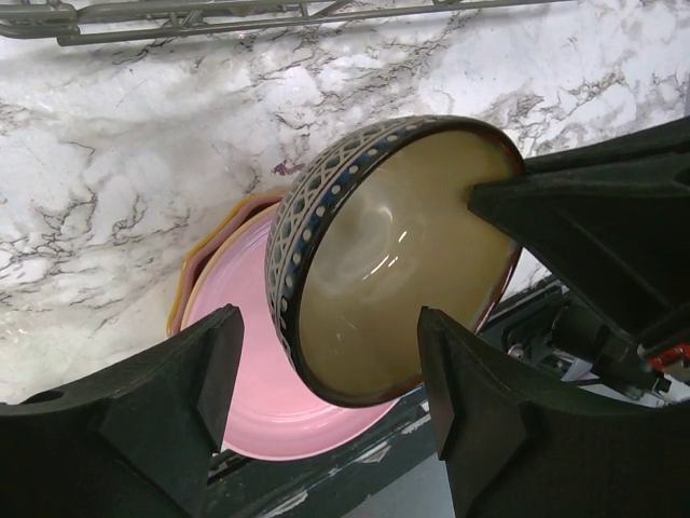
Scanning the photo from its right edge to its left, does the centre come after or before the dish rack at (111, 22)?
Before.
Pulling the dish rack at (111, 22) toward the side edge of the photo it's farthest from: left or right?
Right.
